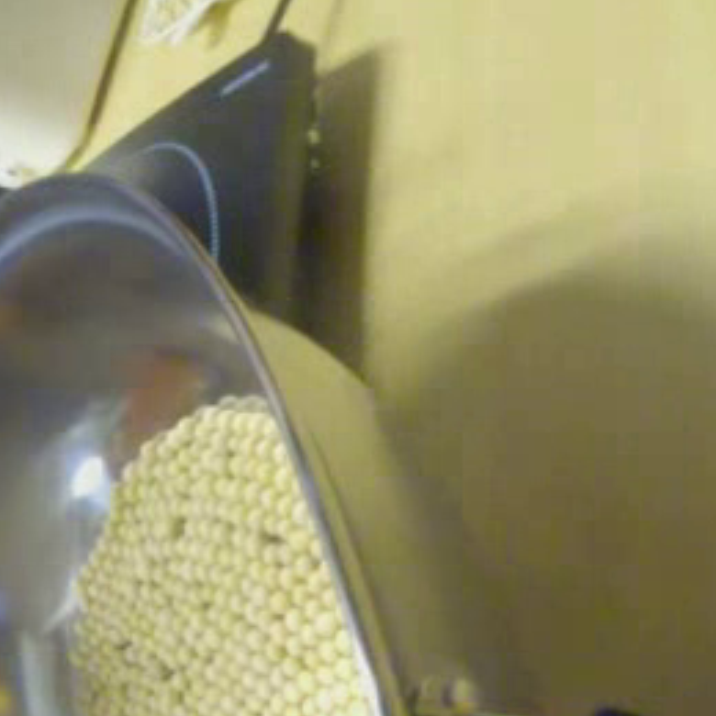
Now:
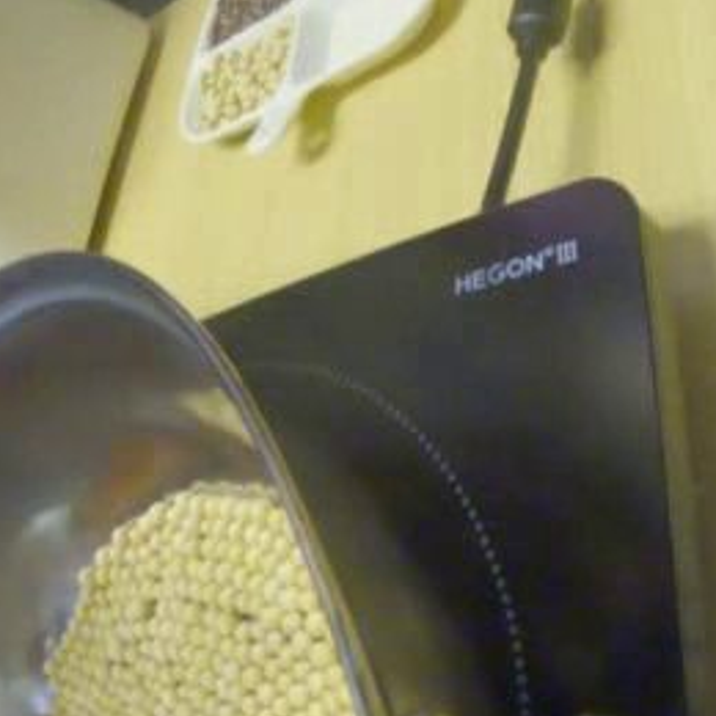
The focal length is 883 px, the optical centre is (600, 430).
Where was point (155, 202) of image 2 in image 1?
[131, 86]
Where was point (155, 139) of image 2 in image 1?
[133, 45]
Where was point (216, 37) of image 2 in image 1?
out of view
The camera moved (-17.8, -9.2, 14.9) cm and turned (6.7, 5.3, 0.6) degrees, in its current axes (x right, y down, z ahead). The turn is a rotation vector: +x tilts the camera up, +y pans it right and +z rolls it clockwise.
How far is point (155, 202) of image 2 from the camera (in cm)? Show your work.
In image 1: (131, 86)
Lens distortion: too large to triangulate
Estimated depth ≈ 40.3 cm
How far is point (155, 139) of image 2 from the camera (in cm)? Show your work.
In image 1: (133, 45)
Lens distortion: too large to triangulate
Estimated depth ≈ 42.1 cm
